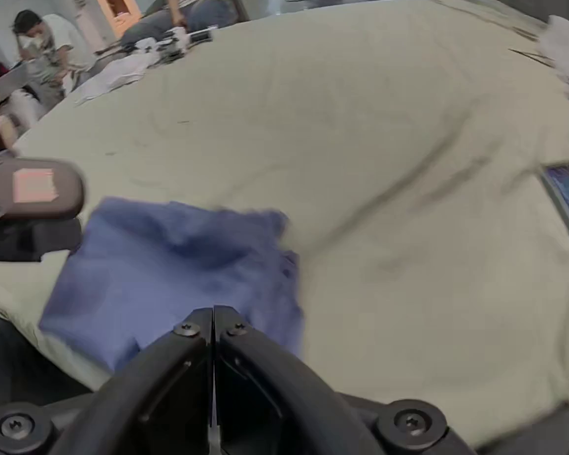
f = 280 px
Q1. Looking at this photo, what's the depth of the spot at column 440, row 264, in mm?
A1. Roughly 210 millimetres

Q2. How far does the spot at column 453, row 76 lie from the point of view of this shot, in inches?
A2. Roughly 14.6 inches

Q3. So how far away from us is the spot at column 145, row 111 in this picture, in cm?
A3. Roughly 50.7 centimetres

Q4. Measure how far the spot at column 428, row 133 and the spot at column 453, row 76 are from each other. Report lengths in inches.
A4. Roughly 7.2 inches

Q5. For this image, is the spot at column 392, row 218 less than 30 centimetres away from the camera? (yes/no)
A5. Yes

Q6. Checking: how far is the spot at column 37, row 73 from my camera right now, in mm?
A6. Roughly 1318 millimetres

